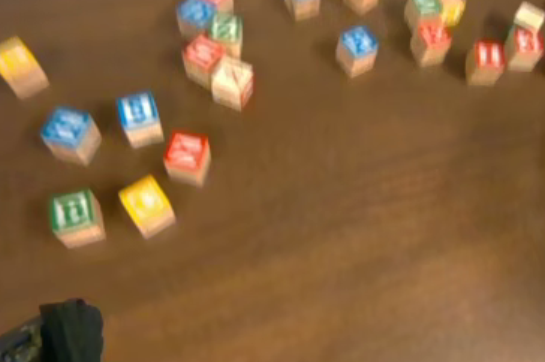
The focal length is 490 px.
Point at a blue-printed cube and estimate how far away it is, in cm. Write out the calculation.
Pixel: (138, 114)
Edges: (133, 94), (146, 143)
Size in the image = sqrt((146 - 133)^2 + (143 - 94)^2) = 51 px
True size ≈ 4.5 cm
Depth = focal length * true size / size in the image = 490 * 4.5 / 51 = 43.2 cm
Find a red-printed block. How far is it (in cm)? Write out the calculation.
Pixel: (187, 150)
Edges: (169, 149), (207, 154)
Size in the image = sqrt((207 - 169)^2 + (154 - 149)^2) = 38 px
True size ≈ 3.3 cm
Depth = focal length * true size / size in the image = 490 * 3.3 / 38 = 42.6 cm
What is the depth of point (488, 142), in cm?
50.3
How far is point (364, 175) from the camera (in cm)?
46.5
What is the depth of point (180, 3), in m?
0.53
